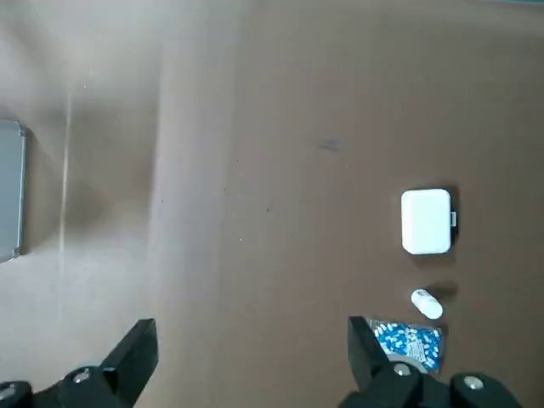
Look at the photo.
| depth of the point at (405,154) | 22.4 inches. |
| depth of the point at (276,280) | 23.6 inches. |
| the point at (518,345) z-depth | 23.5 inches. |
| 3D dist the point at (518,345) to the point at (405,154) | 16.1 inches. |
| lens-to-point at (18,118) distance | 23.1 inches. |
